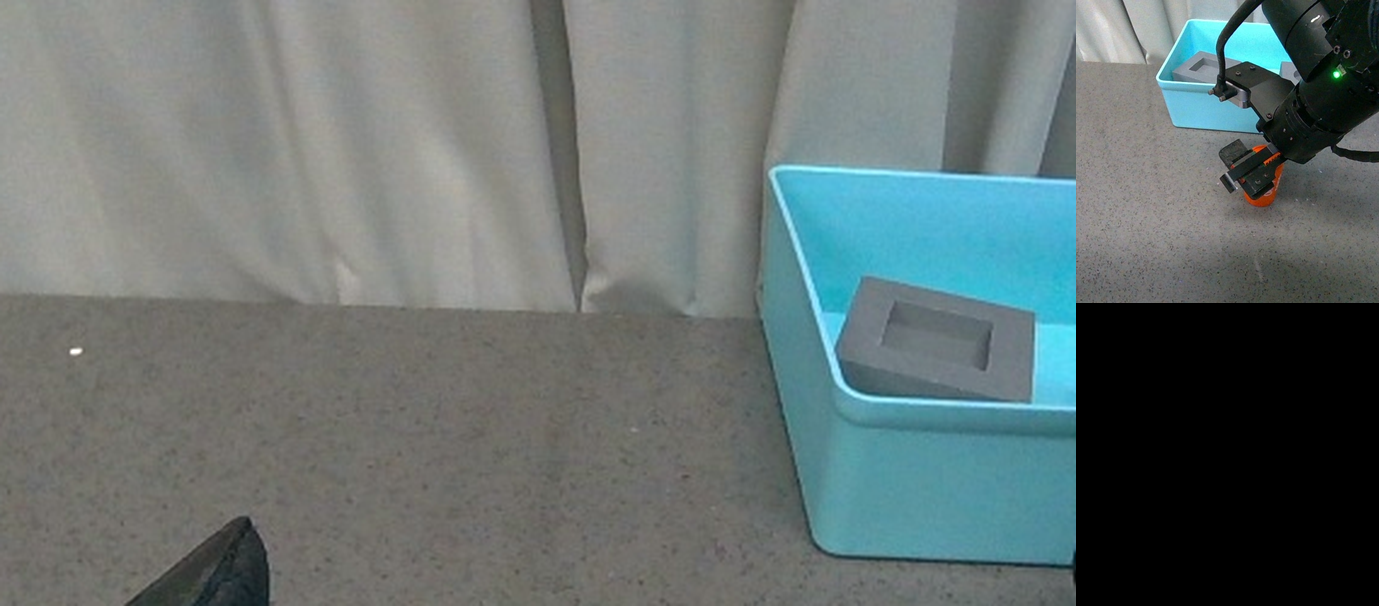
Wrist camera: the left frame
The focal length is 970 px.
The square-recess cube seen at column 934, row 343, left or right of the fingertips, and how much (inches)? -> right 7in
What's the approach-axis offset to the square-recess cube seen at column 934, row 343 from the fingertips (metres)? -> 0.35m
